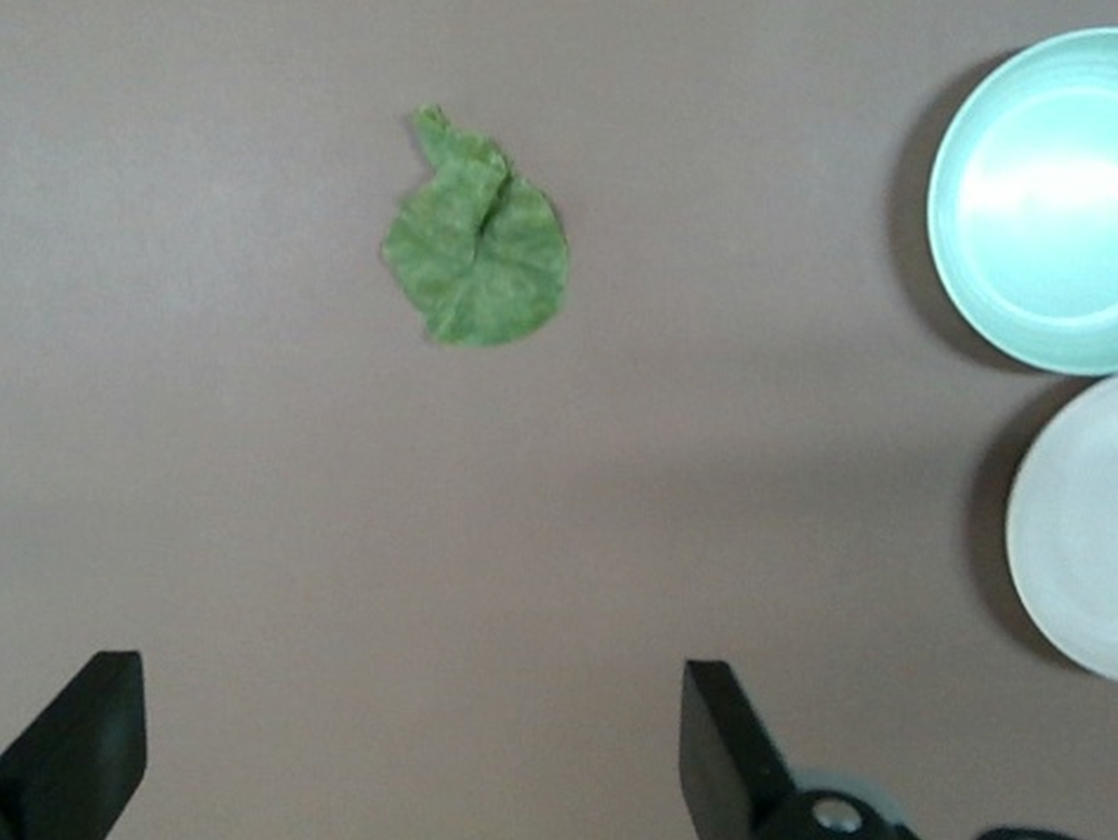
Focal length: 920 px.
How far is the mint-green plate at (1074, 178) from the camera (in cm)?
53.5
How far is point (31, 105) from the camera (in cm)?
55.5
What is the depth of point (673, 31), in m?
0.545
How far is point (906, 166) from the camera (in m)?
0.551
